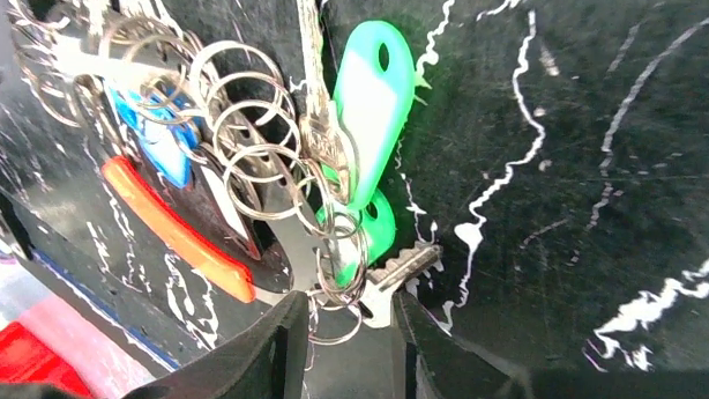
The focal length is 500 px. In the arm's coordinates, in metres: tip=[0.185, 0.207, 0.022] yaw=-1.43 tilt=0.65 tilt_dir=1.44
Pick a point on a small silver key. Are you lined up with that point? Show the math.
Small silver key: at (413, 260)
Spot straight below the gripper: (351, 297)
Error right in the image ≈ 0.017 m
Error up in the image ≈ 0.019 m
Image right, in the arm's axes = (cos(yaw), sin(yaw)) = (cos(-1.43), sin(-1.43)) = (0.140, -0.990)
Image up, in the arm's axes = (-sin(yaw), cos(yaw)) = (0.990, 0.140)
Move = error right × image right + error up × image up = 0.017 × (0.140, -0.990) + 0.019 × (0.990, 0.140) = (0.021, -0.014) m
Goal = tip + move = (0.185, 0.207) + (0.021, -0.014) = (0.206, 0.193) m
Distance to move = √(0.021² + (-0.014)²) = 0.025 m
Lined up (within 0.02 m)? 0.025 ≥ 0.02, so no
